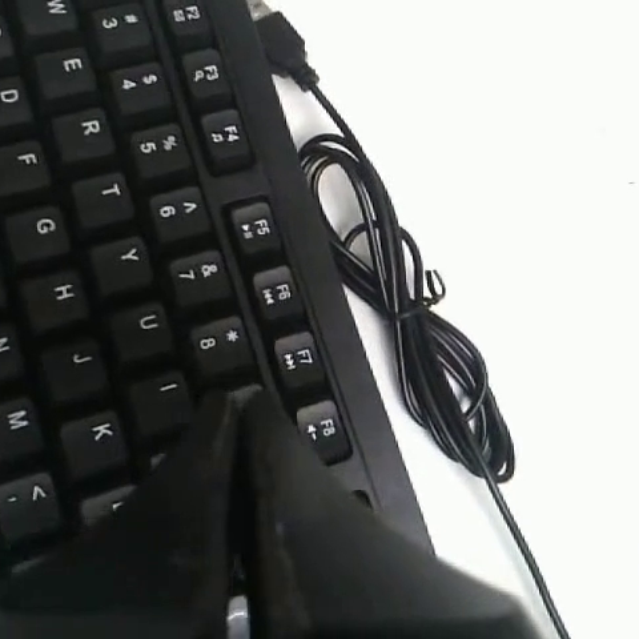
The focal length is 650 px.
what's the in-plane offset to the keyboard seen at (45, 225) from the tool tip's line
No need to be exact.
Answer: Left: 5cm / up: 3cm.
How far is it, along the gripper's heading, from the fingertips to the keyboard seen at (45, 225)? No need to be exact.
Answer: ~7cm.
